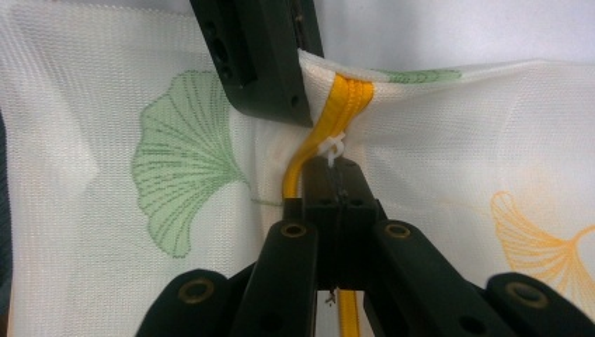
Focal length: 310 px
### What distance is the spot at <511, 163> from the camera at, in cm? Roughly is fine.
13

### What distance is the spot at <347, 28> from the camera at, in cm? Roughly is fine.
13

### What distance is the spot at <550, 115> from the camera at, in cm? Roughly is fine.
13

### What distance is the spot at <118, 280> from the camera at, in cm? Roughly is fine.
11

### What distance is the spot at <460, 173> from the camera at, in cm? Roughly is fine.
12

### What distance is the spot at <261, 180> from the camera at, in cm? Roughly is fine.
10

